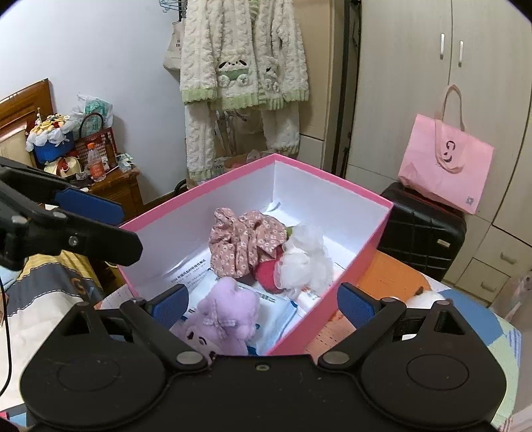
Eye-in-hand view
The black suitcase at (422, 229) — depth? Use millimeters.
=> Roughly 713 mm.
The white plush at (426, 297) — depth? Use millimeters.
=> Roughly 223 mm.
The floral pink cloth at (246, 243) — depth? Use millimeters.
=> Roughly 287 mm.
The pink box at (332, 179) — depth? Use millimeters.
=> Roughly 338 mm.
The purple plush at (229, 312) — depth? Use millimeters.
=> Roughly 212 mm.
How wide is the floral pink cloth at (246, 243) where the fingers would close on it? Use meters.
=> That'd be about 0.093 m.
